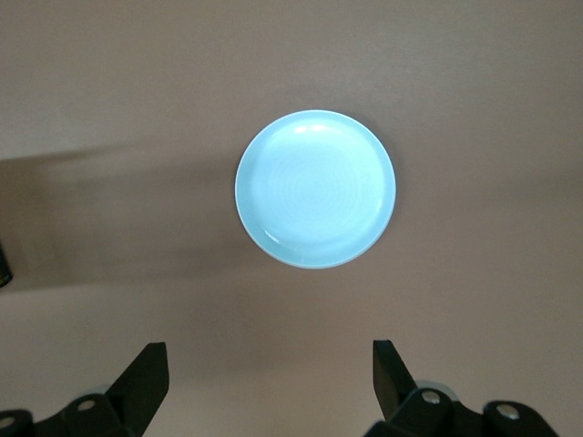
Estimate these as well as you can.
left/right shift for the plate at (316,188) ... Right by 4.0 cm
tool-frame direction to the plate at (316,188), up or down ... Up
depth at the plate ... 42.1 cm
